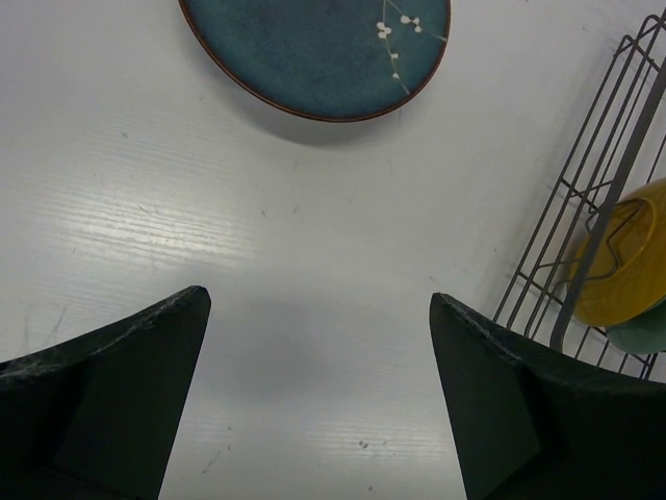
**which direction does the teal plate seen at (323,59) need to be dragged to reach the yellow plate seen at (620,291), right or left?**
Right.

**For moving the yellow plate seen at (620,291) to the teal plate seen at (323,59), state the direction in the image: up or down.**
Up.

